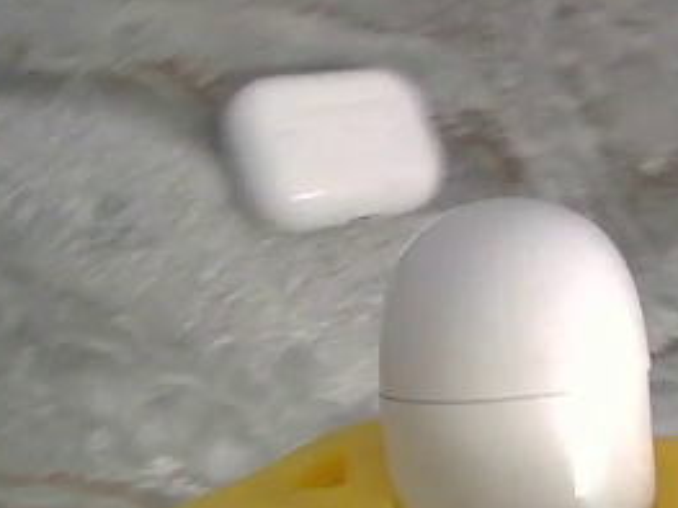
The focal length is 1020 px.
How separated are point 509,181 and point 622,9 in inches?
4.35

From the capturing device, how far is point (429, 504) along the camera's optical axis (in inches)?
2.94

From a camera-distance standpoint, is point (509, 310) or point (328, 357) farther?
point (328, 357)

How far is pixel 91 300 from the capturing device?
257mm

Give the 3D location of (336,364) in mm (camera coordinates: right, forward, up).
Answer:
(0, 274, -28)

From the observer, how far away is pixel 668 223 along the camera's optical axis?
0.342m

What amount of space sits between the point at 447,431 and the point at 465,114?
262 mm

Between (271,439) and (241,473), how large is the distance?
0.011 m

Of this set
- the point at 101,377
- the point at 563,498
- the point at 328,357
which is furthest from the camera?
the point at 328,357

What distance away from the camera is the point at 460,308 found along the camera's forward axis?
0.075 m

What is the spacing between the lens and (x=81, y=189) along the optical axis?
0.878 ft

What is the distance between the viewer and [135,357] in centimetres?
25.5

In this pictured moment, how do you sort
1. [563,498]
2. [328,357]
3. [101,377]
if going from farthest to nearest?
[328,357], [101,377], [563,498]

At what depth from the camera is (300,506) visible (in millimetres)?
81

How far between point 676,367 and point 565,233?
25.7 centimetres

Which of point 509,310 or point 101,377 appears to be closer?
point 509,310

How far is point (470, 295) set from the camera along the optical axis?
0.247 ft

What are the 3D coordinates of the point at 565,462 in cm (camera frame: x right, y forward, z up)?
(1.6, 7.1, -1.5)

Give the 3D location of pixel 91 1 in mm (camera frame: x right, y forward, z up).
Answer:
(-68, 291, 71)

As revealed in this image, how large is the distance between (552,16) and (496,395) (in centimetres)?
31.5

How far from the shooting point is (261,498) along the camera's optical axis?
3.26 inches

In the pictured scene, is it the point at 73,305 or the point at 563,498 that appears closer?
the point at 563,498

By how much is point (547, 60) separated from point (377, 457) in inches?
11.32
